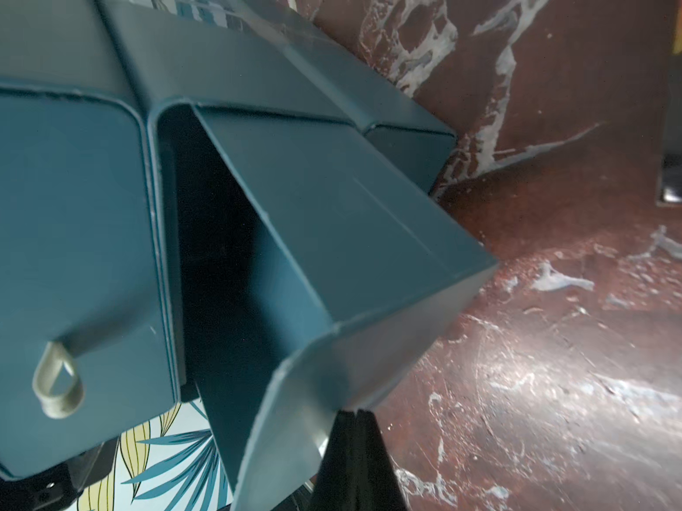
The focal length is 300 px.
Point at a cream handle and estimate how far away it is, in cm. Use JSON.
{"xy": [60, 405], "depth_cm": 10.1}
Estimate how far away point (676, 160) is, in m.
0.10
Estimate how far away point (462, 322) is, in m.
0.19
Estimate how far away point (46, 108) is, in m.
0.07
